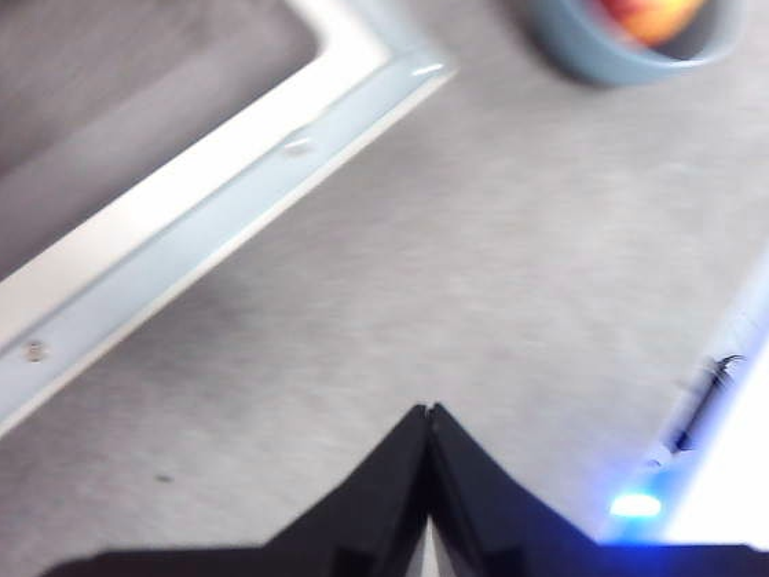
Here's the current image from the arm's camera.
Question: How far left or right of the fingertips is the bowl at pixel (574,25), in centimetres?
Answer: right 8.0 centimetres

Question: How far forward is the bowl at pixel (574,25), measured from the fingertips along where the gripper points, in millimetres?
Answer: 258 millimetres

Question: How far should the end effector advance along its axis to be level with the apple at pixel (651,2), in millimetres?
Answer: 265 millimetres

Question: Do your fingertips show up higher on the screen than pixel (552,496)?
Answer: yes

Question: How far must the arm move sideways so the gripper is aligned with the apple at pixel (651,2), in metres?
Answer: right 0.123 metres

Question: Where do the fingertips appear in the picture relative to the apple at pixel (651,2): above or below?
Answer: below

